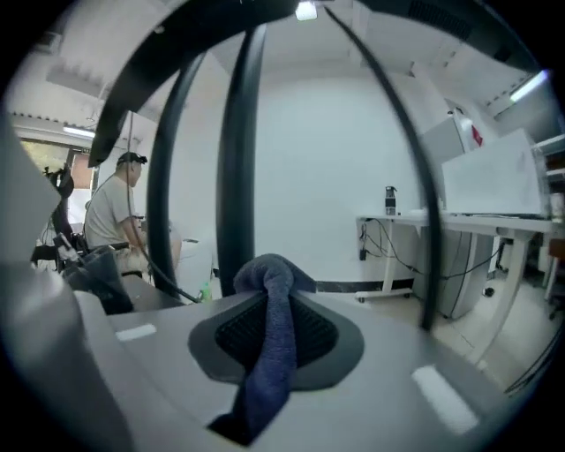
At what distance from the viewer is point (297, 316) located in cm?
8.4

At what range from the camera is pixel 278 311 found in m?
0.087

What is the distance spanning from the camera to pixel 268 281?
0.095 m

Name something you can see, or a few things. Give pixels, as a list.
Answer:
- cloth (267,362)

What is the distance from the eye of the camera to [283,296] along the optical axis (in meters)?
0.091

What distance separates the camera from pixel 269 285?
9.3 centimetres

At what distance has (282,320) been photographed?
0.084 metres
